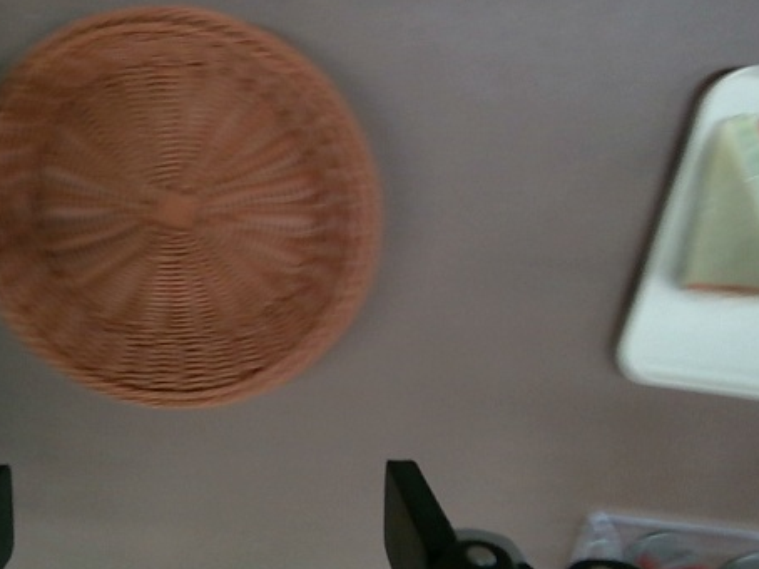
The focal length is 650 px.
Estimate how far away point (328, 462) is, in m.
0.566
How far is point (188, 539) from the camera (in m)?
0.582
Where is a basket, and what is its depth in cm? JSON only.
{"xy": [173, 215], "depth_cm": 49.2}
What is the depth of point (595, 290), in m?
0.530
